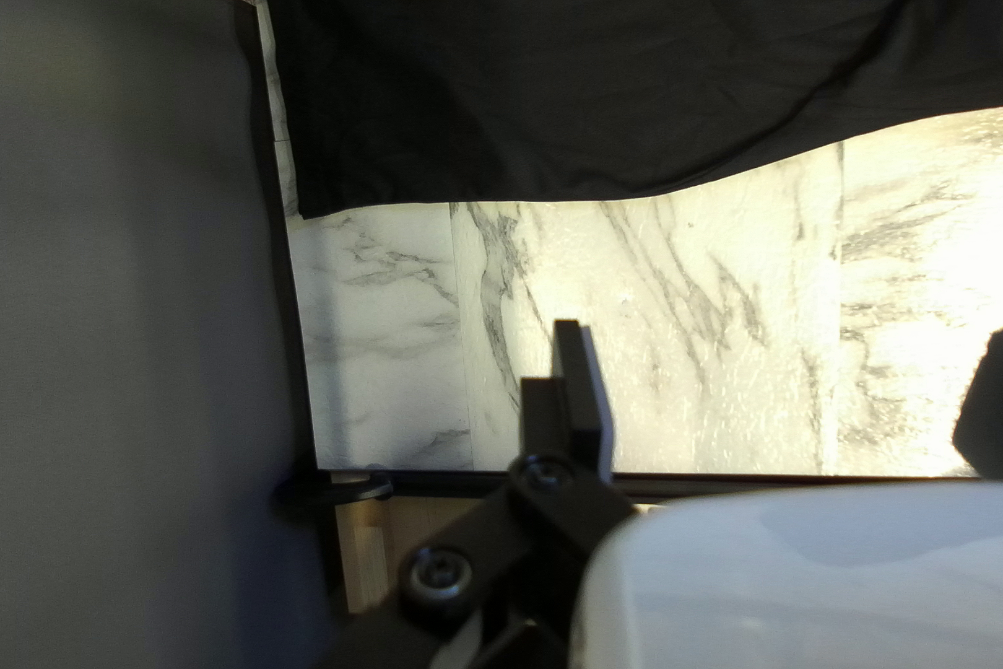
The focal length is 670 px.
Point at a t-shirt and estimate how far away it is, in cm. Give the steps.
Position in the image: (593, 98)
Edge pixels: (287, 108), (988, 108)
Apparent size = 988 - 287 = 701 px
Real size: about 53.9 cm
Distance from the camera = focal length * real size / apparent size = 670 * 53.9 / 701 = 51.5 cm
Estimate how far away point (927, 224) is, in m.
0.490
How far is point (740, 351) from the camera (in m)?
0.540
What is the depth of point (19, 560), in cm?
39.3
